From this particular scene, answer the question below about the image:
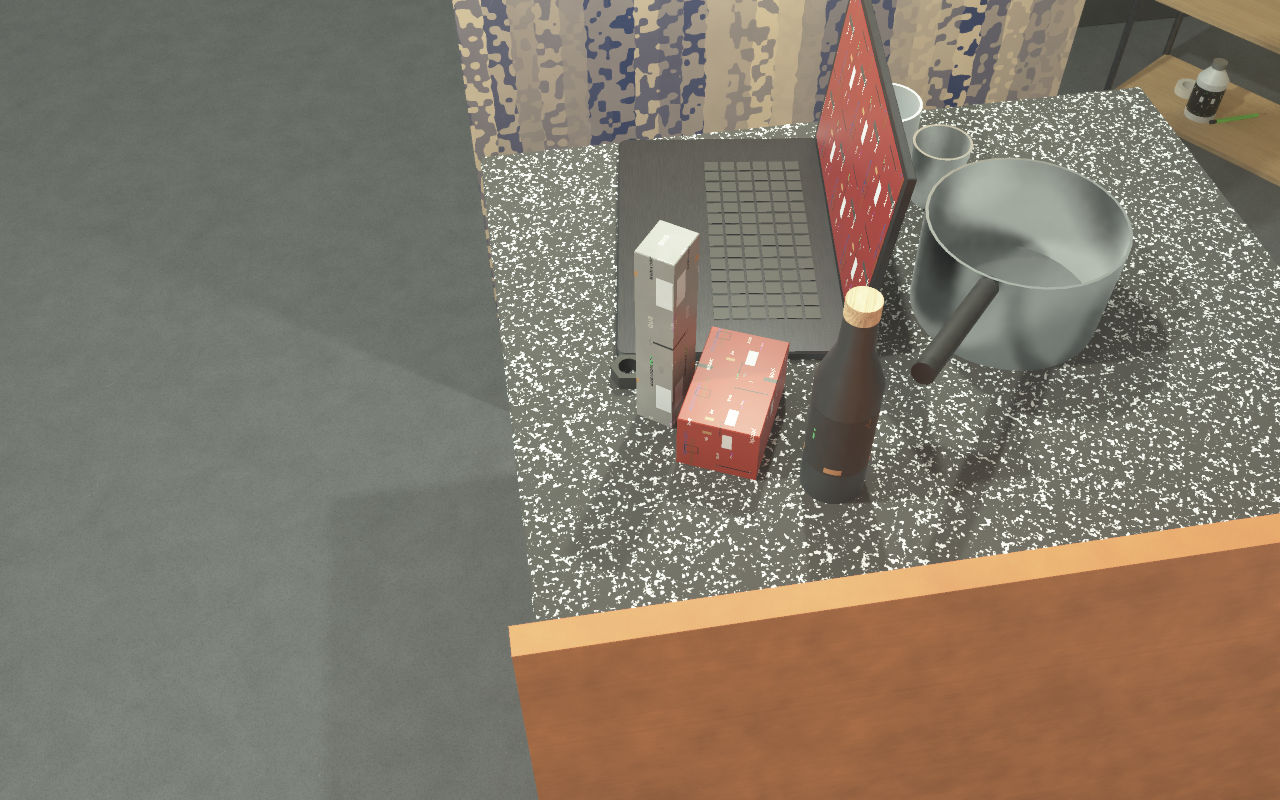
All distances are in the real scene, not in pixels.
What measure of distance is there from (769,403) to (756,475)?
7.0 cm

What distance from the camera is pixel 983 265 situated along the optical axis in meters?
1.277

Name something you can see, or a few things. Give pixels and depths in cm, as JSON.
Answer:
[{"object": "box", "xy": [665, 320], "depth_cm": 102.8}, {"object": "bottle", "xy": [845, 404], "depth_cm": 96.9}]

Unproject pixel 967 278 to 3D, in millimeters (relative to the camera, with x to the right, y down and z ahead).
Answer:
(314, -116, 1120)

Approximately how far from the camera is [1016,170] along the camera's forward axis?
122.9 cm

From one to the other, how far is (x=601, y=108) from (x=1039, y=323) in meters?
0.751

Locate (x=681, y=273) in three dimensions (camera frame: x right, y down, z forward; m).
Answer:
(0.035, -0.108, 0.997)

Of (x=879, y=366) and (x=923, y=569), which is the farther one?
(x=879, y=366)

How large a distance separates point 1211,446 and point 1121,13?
2.125 meters

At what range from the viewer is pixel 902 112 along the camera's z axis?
139.1 cm

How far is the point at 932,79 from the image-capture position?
1690mm

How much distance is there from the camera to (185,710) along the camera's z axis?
1711mm

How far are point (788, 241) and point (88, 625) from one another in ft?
4.111

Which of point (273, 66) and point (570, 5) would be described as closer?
point (570, 5)

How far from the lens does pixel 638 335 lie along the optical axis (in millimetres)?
1061

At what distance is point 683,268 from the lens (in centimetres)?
99.7

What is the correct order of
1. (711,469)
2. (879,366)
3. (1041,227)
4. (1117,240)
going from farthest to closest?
(1041,227), (1117,240), (711,469), (879,366)

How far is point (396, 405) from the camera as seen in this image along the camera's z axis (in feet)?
6.879
